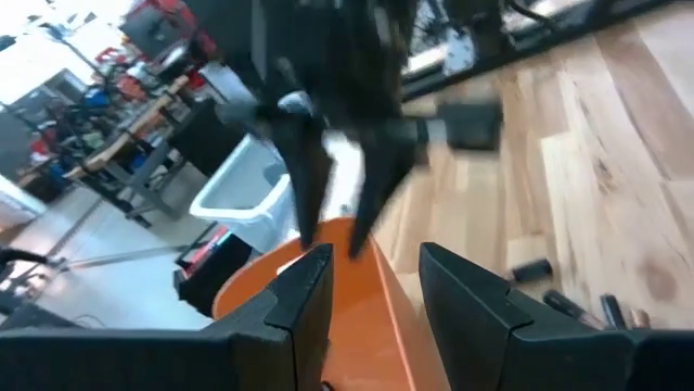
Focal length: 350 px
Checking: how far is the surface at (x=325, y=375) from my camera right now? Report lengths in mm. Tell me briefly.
The surface at (x=325, y=375) has a depth from the camera of 373 mm.
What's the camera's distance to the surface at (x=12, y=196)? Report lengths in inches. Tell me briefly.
The z-distance from the camera to the surface at (x=12, y=196) is 162.6 in.
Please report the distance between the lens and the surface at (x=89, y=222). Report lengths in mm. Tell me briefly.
The surface at (x=89, y=222) has a depth from the camera of 4426 mm.
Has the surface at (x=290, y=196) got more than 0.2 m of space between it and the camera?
Yes.
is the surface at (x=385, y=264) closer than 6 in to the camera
No.
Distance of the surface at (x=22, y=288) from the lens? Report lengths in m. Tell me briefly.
The surface at (x=22, y=288) sits 3.634 m from the camera.
